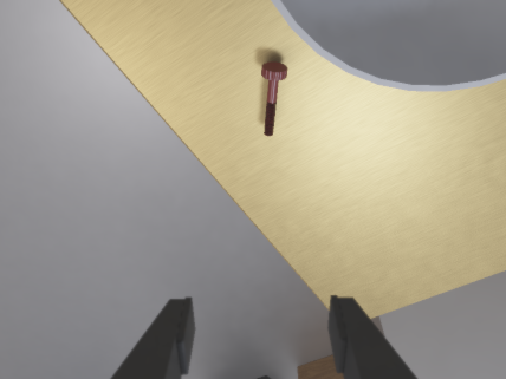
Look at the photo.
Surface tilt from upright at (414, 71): 18 degrees
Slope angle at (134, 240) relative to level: 0 degrees
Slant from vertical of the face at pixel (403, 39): 39 degrees
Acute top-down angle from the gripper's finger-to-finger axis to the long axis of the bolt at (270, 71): 85 degrees
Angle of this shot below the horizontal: 52 degrees
